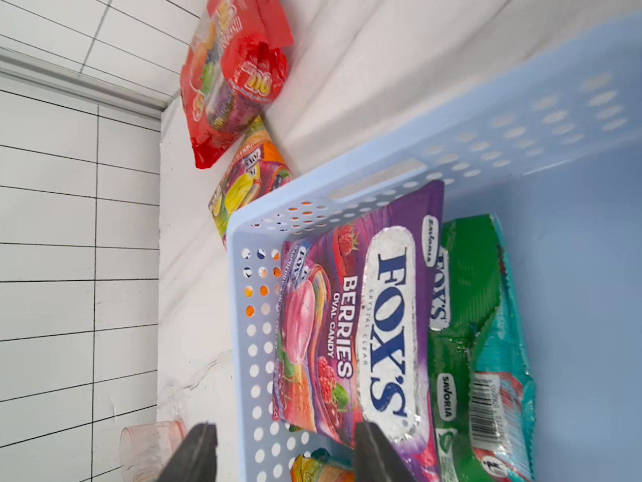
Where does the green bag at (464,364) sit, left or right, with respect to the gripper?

Pretty sure it's right.

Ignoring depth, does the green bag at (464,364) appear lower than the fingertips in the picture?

No.

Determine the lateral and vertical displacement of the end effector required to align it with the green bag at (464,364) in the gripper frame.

Go 95 mm to the right and 45 mm down.

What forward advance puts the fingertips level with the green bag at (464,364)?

74 mm more.

